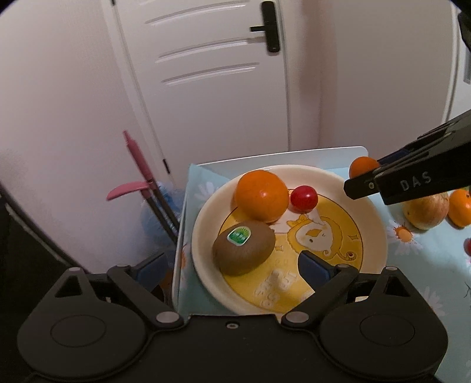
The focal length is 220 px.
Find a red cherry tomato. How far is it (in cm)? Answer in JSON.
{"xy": [303, 198], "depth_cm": 24.2}
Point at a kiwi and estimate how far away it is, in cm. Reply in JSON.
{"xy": [246, 245], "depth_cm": 19.3}
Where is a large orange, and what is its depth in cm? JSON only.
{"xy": [262, 194], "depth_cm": 22.5}
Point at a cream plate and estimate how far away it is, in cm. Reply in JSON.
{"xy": [216, 213], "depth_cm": 25.2}
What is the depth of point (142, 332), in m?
0.051
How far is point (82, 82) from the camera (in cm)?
59.1
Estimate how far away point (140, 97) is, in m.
0.990
